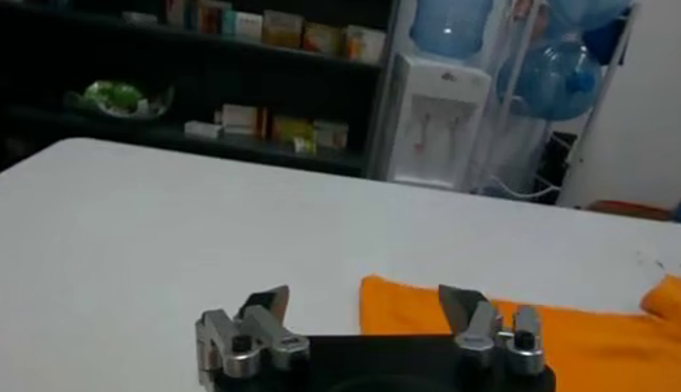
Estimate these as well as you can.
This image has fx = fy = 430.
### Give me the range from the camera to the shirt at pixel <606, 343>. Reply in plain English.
Along the camera's viewing axis, the shirt at pixel <606, 343> is 1.3 feet out.

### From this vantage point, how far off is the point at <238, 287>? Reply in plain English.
The distance between the lens and the point at <238, 287> is 1.3 feet.

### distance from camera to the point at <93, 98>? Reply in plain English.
From the viewpoint of this photo, the point at <93, 98> is 5.1 feet away.

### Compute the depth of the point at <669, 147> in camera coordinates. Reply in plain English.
The point at <669, 147> lies at roughly 6.4 feet from the camera.

